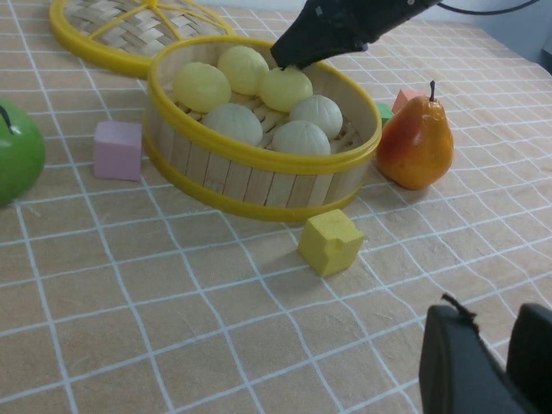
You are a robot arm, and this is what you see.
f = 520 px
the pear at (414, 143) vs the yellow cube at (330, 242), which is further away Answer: It's the pear.
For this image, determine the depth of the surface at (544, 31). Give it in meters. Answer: That's 1.266 metres.
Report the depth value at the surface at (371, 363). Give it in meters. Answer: I'd estimate 0.354 metres.
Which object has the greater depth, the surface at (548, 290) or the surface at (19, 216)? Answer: My answer is the surface at (548, 290).
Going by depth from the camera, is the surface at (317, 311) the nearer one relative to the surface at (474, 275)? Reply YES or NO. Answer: YES
